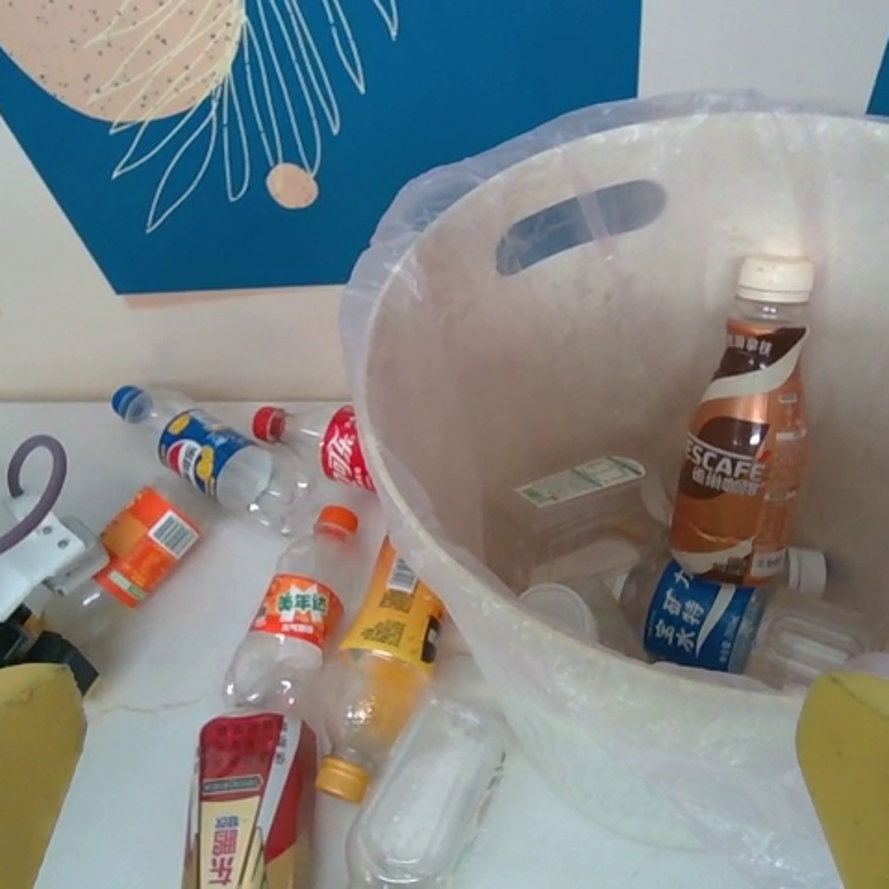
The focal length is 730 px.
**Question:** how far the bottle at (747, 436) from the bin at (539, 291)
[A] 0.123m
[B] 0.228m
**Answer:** [A]

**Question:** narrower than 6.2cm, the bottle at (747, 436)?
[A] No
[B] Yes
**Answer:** [B]

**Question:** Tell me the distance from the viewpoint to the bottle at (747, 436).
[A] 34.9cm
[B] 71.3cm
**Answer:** [A]

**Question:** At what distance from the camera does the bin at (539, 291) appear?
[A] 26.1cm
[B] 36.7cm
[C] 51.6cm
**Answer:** [B]

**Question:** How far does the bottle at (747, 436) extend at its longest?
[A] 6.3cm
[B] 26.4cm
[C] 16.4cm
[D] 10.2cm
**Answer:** [C]

